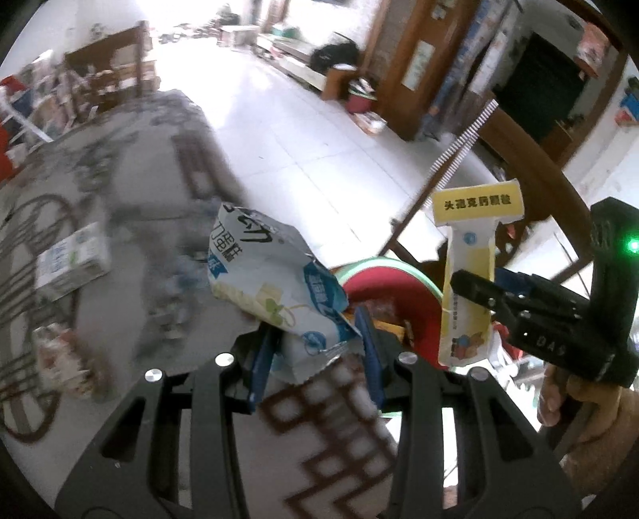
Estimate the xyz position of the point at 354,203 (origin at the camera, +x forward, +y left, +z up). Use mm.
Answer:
(1424, -214, 280)

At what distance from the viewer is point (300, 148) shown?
5.255 ft

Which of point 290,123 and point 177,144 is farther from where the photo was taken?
point 290,123

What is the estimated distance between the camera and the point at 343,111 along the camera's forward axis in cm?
207.8

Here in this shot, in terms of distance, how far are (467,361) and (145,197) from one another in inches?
16.01

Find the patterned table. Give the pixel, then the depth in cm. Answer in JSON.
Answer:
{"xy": [119, 303], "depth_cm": 19.5}

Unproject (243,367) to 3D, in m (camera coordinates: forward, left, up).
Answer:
(0.075, 0.025, -0.040)

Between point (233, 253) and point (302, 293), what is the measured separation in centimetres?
3.2

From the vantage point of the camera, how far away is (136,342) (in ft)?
0.597

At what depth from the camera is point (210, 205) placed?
0.935 ft

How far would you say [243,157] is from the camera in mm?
1447

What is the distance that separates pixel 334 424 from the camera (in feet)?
0.601

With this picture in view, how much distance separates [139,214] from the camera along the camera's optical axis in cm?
25.5

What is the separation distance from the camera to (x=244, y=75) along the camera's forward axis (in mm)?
2270

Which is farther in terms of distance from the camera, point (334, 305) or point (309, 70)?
point (309, 70)

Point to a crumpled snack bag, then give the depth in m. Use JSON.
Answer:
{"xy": [271, 275], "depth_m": 0.095}

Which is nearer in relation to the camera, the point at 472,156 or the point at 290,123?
the point at 290,123

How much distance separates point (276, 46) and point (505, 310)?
137.42 inches

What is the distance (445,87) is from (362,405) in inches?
92.05
